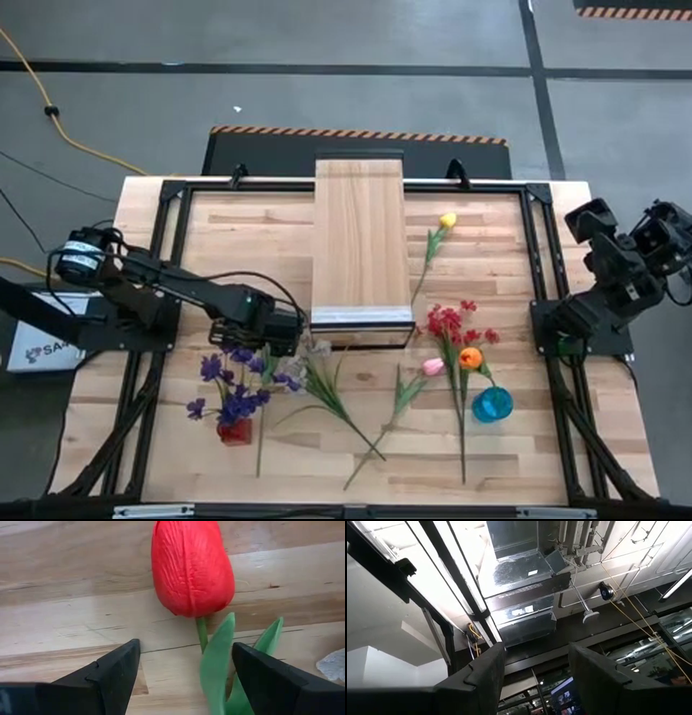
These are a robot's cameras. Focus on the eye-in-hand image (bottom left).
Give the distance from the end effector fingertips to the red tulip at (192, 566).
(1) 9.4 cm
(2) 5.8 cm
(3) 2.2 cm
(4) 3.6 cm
2
